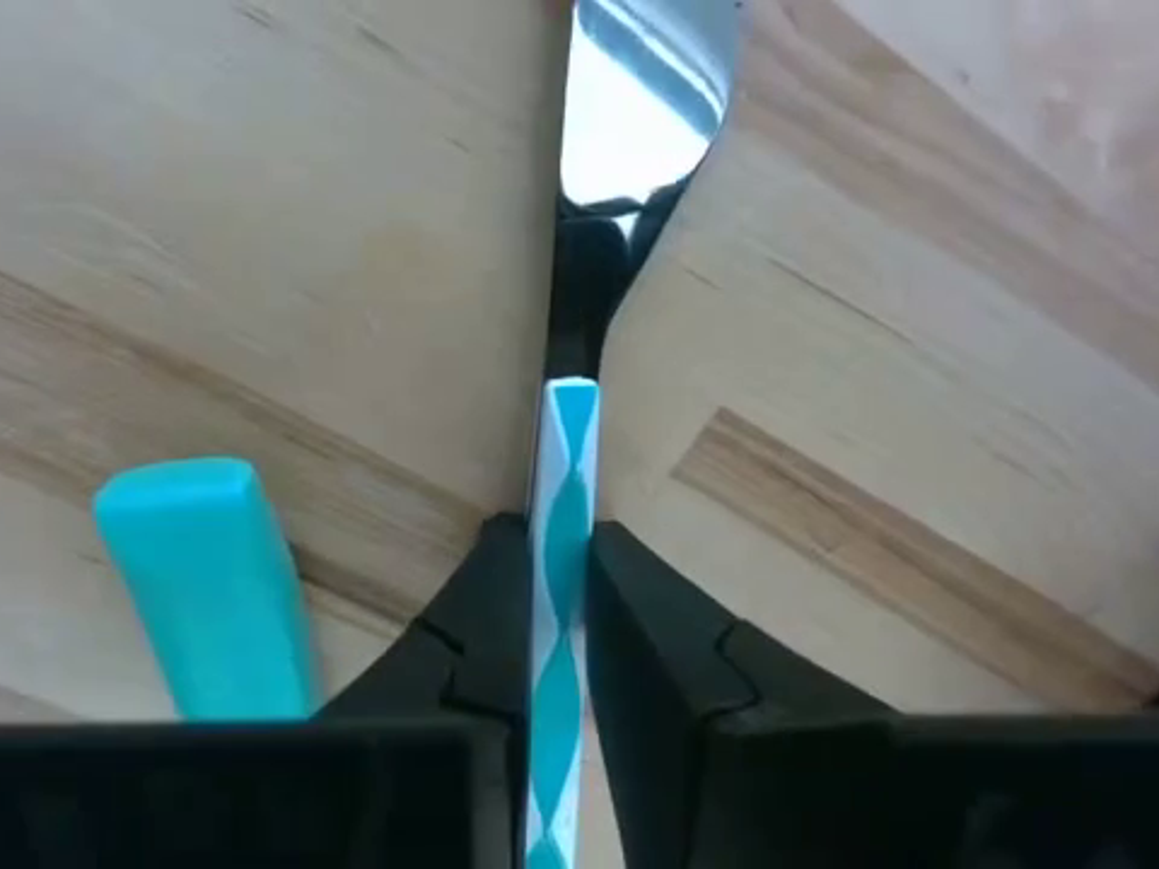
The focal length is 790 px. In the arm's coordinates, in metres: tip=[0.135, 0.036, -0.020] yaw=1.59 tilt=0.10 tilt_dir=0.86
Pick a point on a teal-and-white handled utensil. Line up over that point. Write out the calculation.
Teal-and-white handled utensil: at (566, 483)
Spot straight below the gripper: (575, 567)
Gap right in the image ≈ -0.003 m
Gap up in the image ≈ 0.017 m
Image right, in the arm's axes = (cos(yaw), sin(yaw)) = (cos(1.59), sin(1.59)) = (-0.019, 1.000)
Image up, in the arm's axes = (-sin(yaw), cos(yaw)) = (-1.000, -0.019)
Move = gap right * image right + gap up * image up = -0.003 * (-0.019, 1.000) + 0.017 * (-1.000, -0.019) = (-0.017, -0.003) m
Goal = tip + move = (0.135, 0.036) + (-0.017, -0.003) = (0.118, 0.033) m
Length of the move = sqrt((-0.017)^2 + (-0.003)^2) = 0.017 m
Lined up before moving (within 0.02 m)? 0.017 < 0.02, so yes
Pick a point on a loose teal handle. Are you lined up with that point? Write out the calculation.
Loose teal handle: at (213, 592)
Spot straight below the gripper: (575, 567)
Gap right in the image ≈ -0.045 m
Gap up in the image ≈ 0.008 m (measured in the arm's xy plane; from this camera angle, the point appears below the landing spot)
Image right, in the arm's axes = (cos(yaw), sin(yaw)) = (cos(1.59), sin(1.59)) = (-0.019, 1.000)
Image up, in the arm's axes = (-sin(yaw), cos(yaw)) = (-1.000, -0.019)
Move = gap right * image right + gap up * image up = -0.045 * (-0.019, 1.000) + 0.008 * (-1.000, -0.019) = (-0.007, -0.045) m
Goal = tip + move = (0.135, 0.036) + (-0.007, -0.045) = (0.128, -0.009) m
Length of the move = sqrt((-0.007)^2 + (-0.045)^2) = 0.046 m
Lined up (within 0.02 m)? 0.046 >= 0.02, so no
